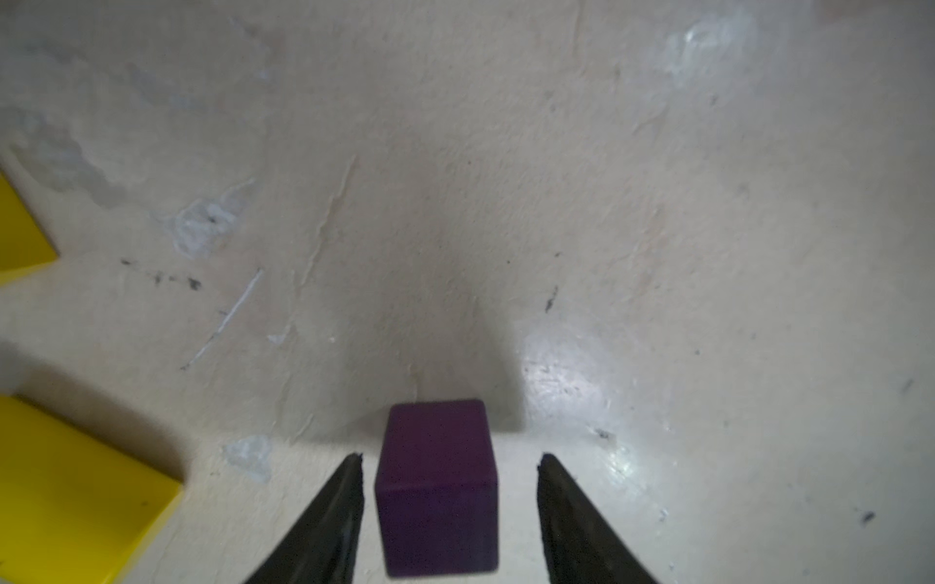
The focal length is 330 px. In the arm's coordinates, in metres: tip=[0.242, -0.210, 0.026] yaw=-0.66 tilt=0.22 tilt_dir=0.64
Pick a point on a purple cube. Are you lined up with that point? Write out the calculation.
Purple cube: at (438, 486)
Spot straight below the gripper: (452, 468)
Offset right in the image ≈ -0.004 m
Offset up in the image ≈ 0.010 m, ignoring height (the point only appears below the landing spot because of the viewpoint)
Image right, in the arm's axes = (cos(yaw), sin(yaw)) = (cos(-0.66), sin(-0.66)) = (0.790, -0.613)
Image up, in the arm's axes = (-sin(yaw), cos(yaw)) = (0.613, 0.790)
Move = offset right * image right + offset up * image up = -0.004 * (0.790, -0.613) + 0.010 * (0.613, 0.790) = (0.003, 0.010) m
Target = tip + move = (0.242, -0.210) + (0.003, 0.010) = (0.245, -0.200) m
Distance to move = sqrt(0.003^2 + 0.010^2) = 0.010 m
Lined up (within 0.02 m)? 0.010 < 0.02, so yes
